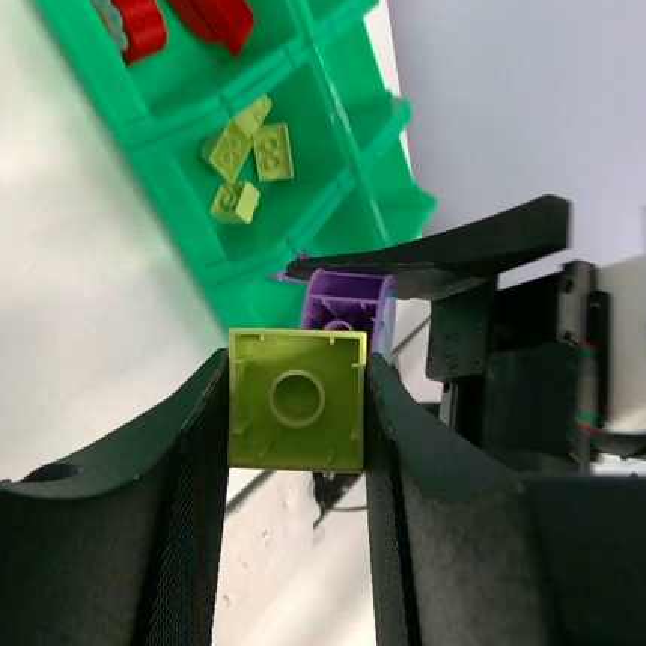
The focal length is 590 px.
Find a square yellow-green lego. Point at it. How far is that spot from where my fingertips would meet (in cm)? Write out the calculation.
Where the fingertips would meet: at (299, 358), depth: about 14.9 cm
Square yellow-green lego: at (297, 405), depth: about 13.4 cm
Forward = object depth - fingertip depth = 13.4 - 14.9 = -1.5 cm
Right of the fingertips: about 0.0 cm
Down from the fingertips: about 0.9 cm
Straight-line distance = sqrt(forward^2 + right^2 + down^2) = sqrt((-1.5)^2 + 0.0^2 + 0.9^2) = 1.7 cm
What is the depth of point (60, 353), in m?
0.40
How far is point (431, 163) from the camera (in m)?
0.83
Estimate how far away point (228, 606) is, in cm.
53.7
